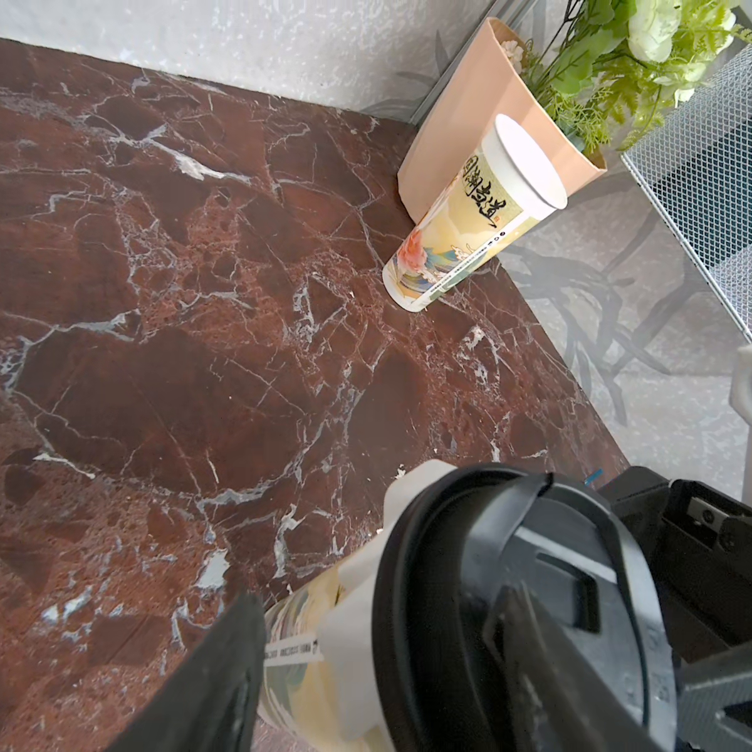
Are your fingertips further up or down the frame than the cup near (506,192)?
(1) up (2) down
(2)
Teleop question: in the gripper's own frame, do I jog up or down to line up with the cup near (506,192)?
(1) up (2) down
(1)
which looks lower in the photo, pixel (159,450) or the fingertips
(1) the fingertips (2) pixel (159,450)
(1)
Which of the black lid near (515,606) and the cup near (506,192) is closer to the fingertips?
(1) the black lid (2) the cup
(1)
